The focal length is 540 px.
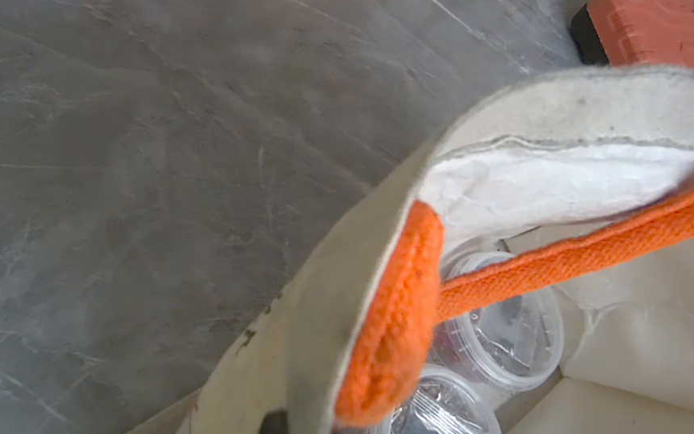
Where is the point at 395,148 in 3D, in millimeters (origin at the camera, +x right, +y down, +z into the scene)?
(34, -49, 402)

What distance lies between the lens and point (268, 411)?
0.097 metres

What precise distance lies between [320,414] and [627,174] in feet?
0.491

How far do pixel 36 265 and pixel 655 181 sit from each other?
278mm

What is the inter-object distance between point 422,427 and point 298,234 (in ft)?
0.414

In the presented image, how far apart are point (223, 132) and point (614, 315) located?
259 mm

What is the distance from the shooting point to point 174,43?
0.344m

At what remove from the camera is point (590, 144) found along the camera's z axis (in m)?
0.172

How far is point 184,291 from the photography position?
301 mm

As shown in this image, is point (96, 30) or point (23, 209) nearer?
point (23, 209)

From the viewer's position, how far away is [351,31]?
419mm

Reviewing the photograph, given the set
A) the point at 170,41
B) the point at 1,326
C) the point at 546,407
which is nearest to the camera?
the point at 1,326

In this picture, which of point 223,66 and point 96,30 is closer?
point 96,30

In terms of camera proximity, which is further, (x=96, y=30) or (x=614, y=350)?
(x=614, y=350)

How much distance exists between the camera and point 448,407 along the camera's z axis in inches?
11.18

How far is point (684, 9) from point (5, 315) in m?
0.622

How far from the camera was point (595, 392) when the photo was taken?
366mm

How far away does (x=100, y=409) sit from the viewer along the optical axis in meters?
0.266

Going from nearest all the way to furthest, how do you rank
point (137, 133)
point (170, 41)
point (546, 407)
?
point (137, 133)
point (170, 41)
point (546, 407)

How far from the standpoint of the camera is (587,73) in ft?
0.467

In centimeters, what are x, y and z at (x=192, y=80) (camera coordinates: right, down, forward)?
(-10.4, -8.5, 34.2)

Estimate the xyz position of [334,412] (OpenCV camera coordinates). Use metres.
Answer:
(-0.003, 0.027, 0.086)

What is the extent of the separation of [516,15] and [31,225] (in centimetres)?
45.4
